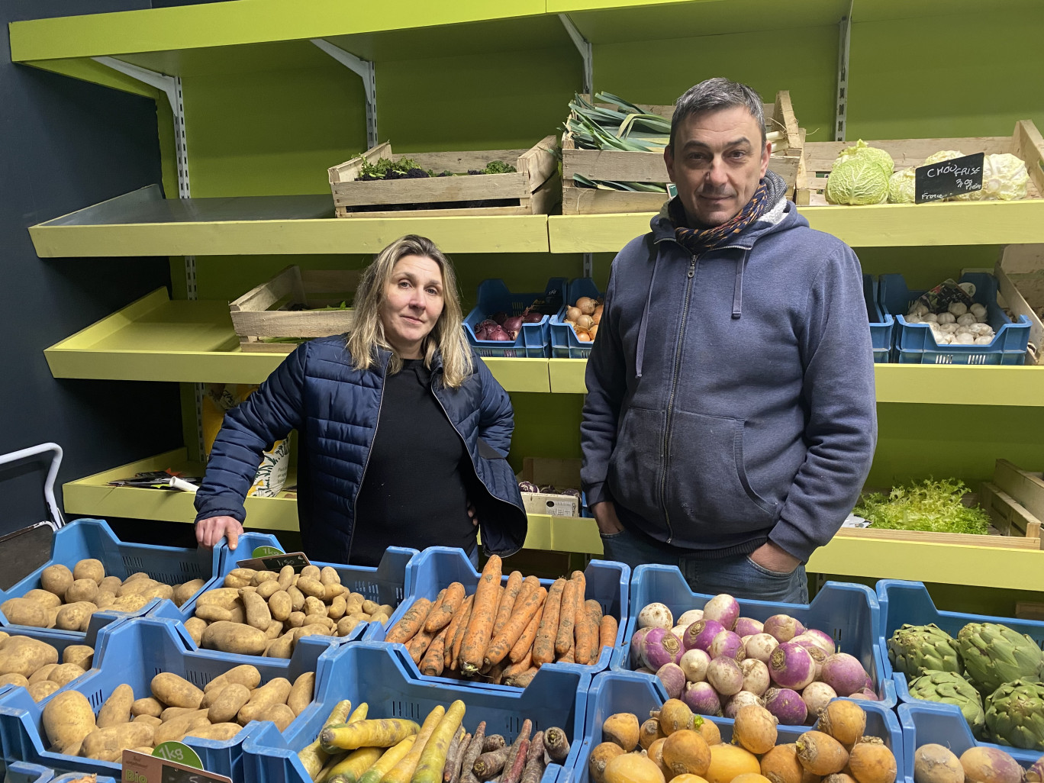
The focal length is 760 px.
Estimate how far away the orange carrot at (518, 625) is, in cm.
146.9
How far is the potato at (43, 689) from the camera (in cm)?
138.4
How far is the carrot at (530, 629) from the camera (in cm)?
143.6
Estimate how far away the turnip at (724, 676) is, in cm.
124.0
